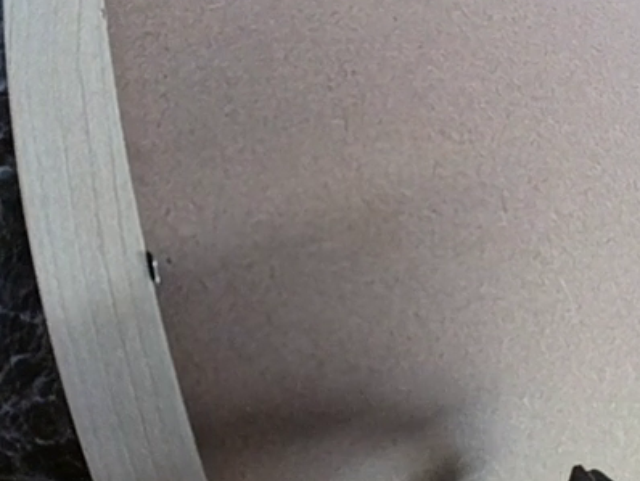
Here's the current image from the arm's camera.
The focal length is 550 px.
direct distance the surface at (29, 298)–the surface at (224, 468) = 2.0 in
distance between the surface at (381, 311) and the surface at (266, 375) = 1.1 in
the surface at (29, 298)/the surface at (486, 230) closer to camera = the surface at (29, 298)
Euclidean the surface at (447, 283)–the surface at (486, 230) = 0.7 in
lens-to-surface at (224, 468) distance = 3.9 in
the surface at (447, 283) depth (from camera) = 4.9 in
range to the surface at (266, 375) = 4.2 in
